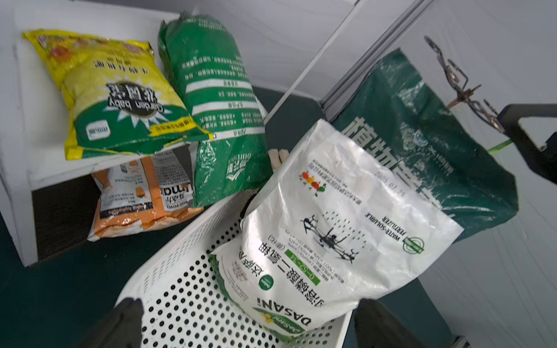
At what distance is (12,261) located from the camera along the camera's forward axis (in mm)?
250

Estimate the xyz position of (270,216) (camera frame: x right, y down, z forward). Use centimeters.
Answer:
(-1.1, 4.4, 29.2)

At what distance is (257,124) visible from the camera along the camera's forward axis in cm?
30.1

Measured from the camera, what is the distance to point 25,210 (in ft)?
0.555

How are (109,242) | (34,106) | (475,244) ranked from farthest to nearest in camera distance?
(475,244)
(109,242)
(34,106)

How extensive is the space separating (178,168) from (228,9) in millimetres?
372

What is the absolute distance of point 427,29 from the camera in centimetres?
74.3

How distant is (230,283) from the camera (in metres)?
0.332

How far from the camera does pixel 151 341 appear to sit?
0.291 metres

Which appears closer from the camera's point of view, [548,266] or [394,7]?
[548,266]

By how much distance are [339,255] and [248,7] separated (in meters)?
0.513

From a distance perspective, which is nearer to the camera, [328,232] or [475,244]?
[328,232]

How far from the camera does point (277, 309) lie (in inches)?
12.70

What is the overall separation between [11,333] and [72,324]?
50mm

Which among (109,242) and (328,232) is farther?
(109,242)

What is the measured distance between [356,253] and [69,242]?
338 mm

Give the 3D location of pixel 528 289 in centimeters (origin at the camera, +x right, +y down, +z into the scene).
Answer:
(52.4, 22.9, 61.5)

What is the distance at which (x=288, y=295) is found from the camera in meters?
0.313

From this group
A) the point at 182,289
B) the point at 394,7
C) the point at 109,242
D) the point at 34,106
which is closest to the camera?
the point at 34,106

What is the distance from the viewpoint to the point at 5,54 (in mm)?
90

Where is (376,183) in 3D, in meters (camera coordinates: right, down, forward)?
(0.095, 0.009, 0.266)

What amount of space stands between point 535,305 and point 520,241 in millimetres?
123

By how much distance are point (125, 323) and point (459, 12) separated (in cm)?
89.6
